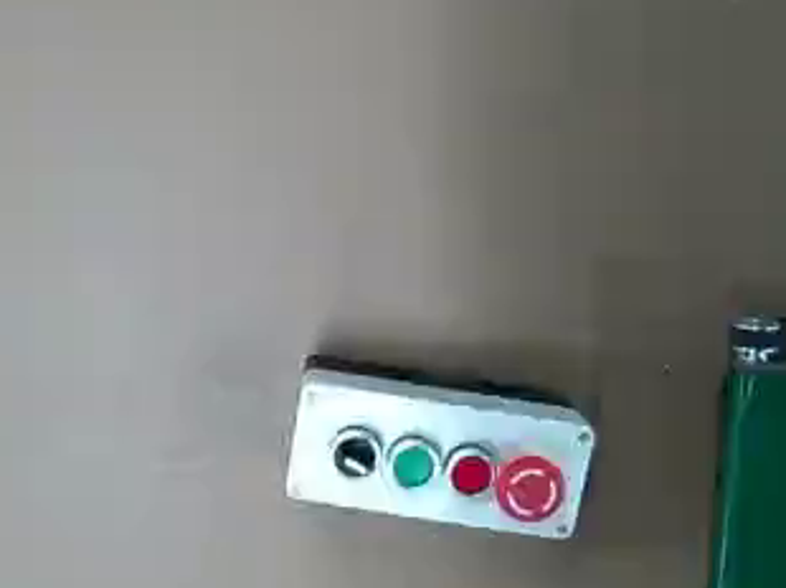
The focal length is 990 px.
[request] How long is the control box at (386, 444) in actual size?
[reply] 17.0 cm
[request] How wide must the gripper open to fit around the control box at (386, 444)?
[reply] 7.9 cm
